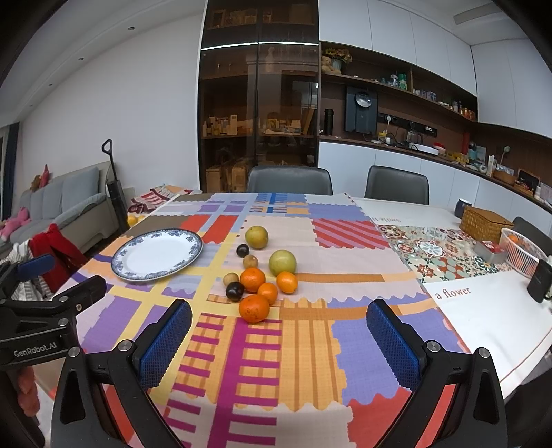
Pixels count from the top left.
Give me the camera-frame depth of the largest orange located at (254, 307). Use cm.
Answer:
Its depth is about 26.2 centimeters.
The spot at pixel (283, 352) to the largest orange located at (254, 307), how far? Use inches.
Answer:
The distance is about 2.7 inches.
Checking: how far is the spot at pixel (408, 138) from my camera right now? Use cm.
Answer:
Close to 143.1 centimeters.
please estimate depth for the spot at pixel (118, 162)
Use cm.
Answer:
Depth: 163.1 centimeters.
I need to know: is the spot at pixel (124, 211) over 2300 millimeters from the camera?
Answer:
no
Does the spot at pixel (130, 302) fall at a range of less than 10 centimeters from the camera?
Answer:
no
